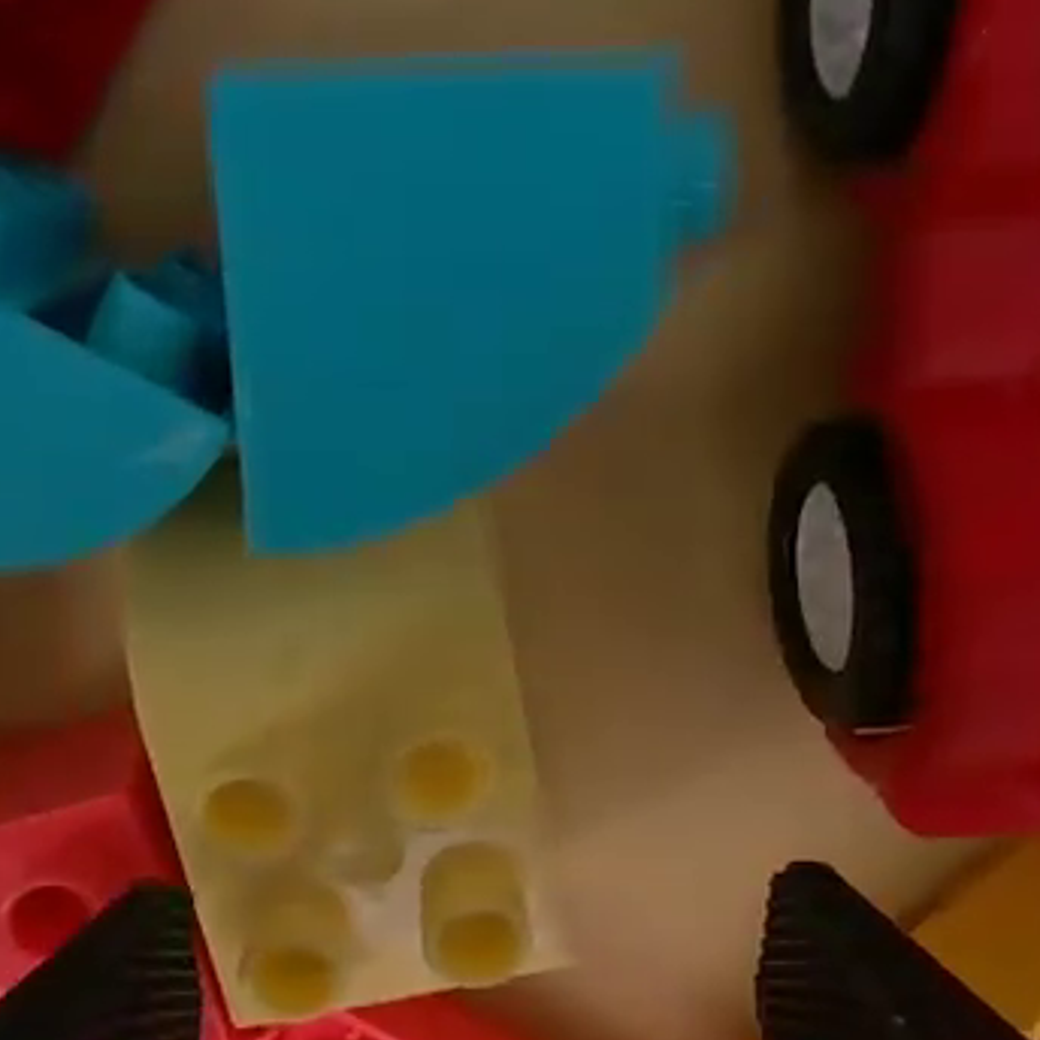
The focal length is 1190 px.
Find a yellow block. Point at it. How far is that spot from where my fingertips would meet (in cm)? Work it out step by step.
Where the fingertips would meet: pixel (485, 939), depth ≈ 9.5 cm
Yellow block: pixel (328, 696), depth ≈ 10.0 cm
Ahead = object depth - fingertip depth = 10.0 - 9.5 = 0.5 cm
Right of the fingertips ≈ -1.3 cm
Down from the fingertips ≈ -1.9 cm
Total distance = √(ahead² + right² + down²) = √(0.5² + (-1.3)² + (-1.9)²) = 2.4 cm
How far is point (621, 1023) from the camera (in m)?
0.134
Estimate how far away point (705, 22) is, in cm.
10.6
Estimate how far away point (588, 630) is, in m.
0.121
